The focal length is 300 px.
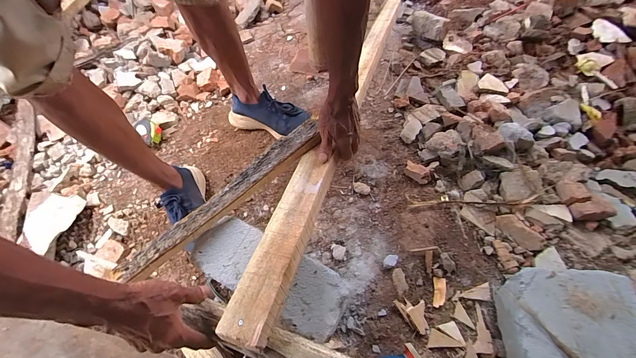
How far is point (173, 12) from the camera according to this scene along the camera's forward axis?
1266mm

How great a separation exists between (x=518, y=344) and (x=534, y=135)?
1.877 ft

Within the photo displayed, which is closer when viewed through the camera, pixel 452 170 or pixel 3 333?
pixel 3 333

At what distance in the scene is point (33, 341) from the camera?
0.51 m

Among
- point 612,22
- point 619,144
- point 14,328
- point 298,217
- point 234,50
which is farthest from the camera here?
point 612,22

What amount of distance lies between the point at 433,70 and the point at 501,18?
0.33 meters

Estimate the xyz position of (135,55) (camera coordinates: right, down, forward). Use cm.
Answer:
(-69.8, -47.3, 116.4)

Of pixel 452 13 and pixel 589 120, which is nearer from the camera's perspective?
pixel 589 120

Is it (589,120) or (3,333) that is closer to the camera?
(3,333)

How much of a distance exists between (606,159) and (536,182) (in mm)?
242

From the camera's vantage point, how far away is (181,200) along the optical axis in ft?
2.27

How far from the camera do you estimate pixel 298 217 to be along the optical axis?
0.46m

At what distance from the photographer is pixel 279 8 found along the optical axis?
1.30 m

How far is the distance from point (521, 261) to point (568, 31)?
86.1 cm

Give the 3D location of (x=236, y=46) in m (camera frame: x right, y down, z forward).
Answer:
(-0.188, -0.306, 0.700)

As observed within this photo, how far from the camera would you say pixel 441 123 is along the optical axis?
2.923 feet

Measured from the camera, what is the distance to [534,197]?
702 millimetres

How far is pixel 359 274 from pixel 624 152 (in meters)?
0.77

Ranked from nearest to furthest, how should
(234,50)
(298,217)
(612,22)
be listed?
1. (298,217)
2. (234,50)
3. (612,22)

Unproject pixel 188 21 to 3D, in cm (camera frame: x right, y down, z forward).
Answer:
(-27.4, -33.2, 64.1)

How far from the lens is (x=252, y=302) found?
1.244 ft

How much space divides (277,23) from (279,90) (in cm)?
40.7

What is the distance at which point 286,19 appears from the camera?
48.61 inches
